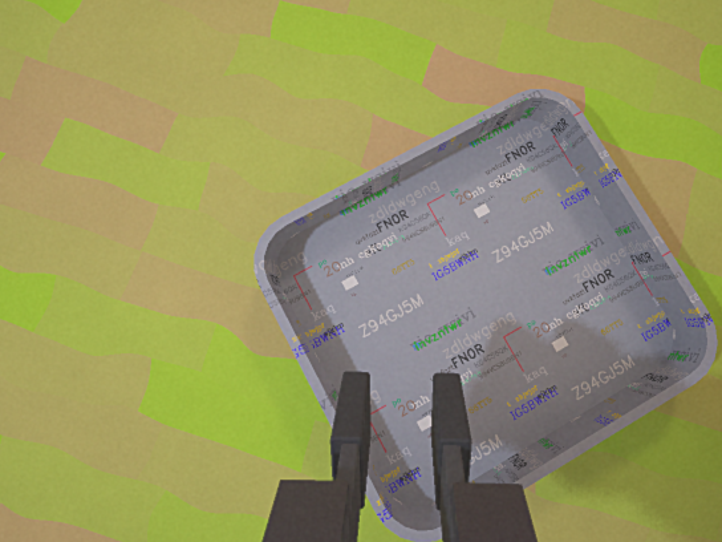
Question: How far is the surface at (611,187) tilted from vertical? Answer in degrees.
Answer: 1°.

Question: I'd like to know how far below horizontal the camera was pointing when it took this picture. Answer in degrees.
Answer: 84°.

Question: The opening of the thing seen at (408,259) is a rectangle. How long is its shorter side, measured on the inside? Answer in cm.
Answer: 14 centimetres.

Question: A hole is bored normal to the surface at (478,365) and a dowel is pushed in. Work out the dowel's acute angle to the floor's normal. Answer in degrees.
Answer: 0°.

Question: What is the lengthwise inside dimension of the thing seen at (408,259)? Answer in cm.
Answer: 16 centimetres.

